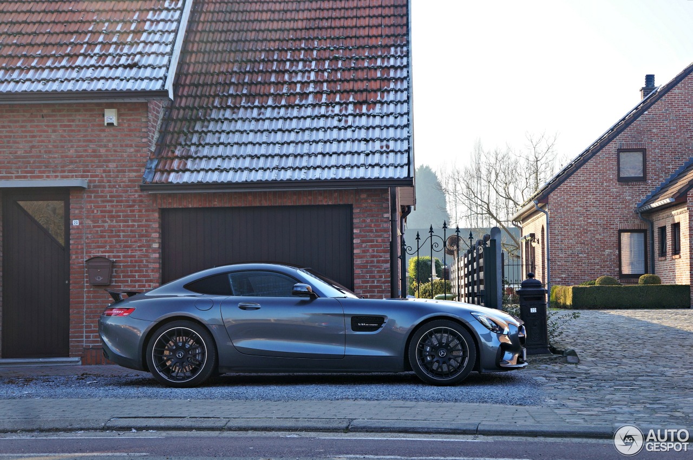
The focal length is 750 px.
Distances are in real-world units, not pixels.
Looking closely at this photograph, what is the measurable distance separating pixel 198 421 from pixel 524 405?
3.00 m

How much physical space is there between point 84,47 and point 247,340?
21.9 ft

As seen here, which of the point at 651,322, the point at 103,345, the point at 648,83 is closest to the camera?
the point at 103,345

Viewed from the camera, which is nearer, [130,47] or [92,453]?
[92,453]

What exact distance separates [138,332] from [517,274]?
4006cm

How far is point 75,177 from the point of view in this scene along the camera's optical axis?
38.0 feet

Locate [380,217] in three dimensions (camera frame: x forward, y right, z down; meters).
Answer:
(11.32, 0.51, -0.18)

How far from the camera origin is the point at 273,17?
571 inches

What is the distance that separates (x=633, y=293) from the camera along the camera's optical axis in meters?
24.8

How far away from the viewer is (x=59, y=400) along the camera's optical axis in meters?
7.58

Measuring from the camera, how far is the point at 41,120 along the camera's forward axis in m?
11.7

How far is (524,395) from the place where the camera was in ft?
24.7

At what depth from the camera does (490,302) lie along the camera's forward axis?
1265 centimetres

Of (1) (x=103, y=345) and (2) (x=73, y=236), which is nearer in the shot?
(1) (x=103, y=345)

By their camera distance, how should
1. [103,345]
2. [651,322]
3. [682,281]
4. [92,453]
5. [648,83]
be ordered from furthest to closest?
[648,83]
[682,281]
[651,322]
[103,345]
[92,453]

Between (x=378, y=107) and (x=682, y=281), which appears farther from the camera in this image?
(x=682, y=281)

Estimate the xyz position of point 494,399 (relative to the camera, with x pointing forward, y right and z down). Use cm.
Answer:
(733, 145, 165)

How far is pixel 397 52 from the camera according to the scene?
13281 millimetres

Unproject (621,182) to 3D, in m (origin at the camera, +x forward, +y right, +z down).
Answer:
(28.67, 10.53, -1.81)

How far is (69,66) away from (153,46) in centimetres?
136

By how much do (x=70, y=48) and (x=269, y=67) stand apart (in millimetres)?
3321

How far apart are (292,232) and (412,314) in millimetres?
3708

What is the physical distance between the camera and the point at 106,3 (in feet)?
44.3
